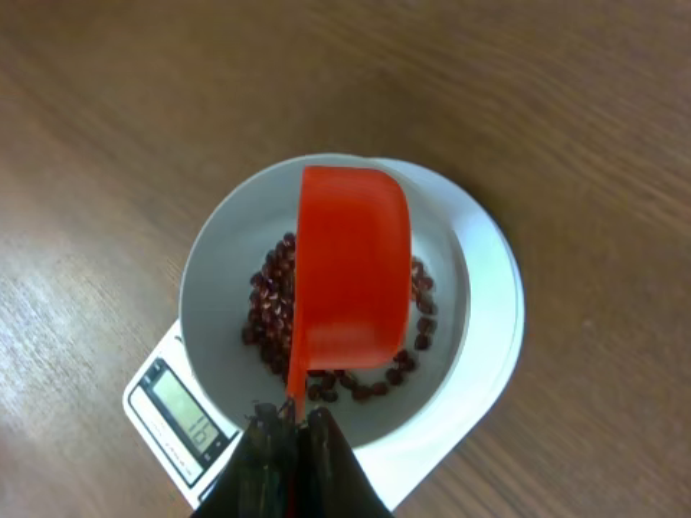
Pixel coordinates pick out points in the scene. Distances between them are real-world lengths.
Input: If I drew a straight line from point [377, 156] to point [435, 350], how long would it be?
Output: It comes to 13.1 cm.
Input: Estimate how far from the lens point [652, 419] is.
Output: Looks like 22.4 cm.
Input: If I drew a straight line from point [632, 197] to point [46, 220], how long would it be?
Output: That's roughly 38.6 cm.
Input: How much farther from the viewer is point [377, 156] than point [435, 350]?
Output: Looks like 8.2 cm.
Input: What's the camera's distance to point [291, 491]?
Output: It's about 7.4 cm away.
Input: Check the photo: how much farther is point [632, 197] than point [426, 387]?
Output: Approximately 6.2 cm.
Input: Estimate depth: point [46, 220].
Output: Around 34.0 cm.
